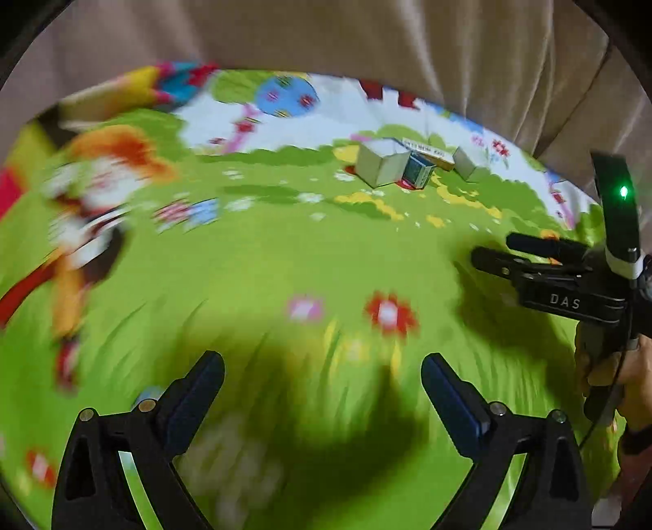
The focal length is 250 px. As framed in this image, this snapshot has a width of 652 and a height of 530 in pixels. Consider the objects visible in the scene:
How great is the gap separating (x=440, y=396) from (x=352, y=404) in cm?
5.4

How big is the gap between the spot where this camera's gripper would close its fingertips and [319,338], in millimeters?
18

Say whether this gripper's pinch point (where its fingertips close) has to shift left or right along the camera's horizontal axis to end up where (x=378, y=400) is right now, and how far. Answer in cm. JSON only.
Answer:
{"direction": "right", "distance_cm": 3.3}

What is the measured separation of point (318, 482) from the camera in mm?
101

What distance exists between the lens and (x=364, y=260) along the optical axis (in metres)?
0.187

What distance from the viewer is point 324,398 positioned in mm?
129

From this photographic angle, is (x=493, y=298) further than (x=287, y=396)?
Yes

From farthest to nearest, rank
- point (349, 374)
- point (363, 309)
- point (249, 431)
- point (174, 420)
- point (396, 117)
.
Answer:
1. point (396, 117)
2. point (363, 309)
3. point (349, 374)
4. point (249, 431)
5. point (174, 420)

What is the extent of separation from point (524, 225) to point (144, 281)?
0.441 m

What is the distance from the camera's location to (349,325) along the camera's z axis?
15.6cm

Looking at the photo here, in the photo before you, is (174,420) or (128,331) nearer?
(174,420)

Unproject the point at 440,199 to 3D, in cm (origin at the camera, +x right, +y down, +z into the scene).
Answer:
(13.5, -9.3, 25.2)

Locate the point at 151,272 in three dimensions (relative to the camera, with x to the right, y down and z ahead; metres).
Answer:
(-0.127, -0.007, 0.157)

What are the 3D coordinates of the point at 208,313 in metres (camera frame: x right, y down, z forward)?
(-0.072, 0.020, 0.148)

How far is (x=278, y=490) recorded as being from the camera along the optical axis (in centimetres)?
9.6

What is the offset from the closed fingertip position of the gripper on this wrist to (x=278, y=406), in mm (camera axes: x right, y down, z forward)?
(-23, 33, -7)

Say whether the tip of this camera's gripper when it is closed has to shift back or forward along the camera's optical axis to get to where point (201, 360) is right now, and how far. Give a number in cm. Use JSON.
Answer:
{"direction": "back", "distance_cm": 3.5}

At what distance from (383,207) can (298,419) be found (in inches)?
7.56

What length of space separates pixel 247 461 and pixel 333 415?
0.055 m

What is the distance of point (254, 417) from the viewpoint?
0.388 ft

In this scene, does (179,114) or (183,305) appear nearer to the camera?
(183,305)

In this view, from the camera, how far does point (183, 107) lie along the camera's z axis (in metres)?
0.272

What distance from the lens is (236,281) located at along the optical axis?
0.534ft

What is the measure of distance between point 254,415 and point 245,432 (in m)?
0.011

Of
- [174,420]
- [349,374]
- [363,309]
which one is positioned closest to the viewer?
[174,420]

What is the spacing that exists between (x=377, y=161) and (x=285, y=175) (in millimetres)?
92

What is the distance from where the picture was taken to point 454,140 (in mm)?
324
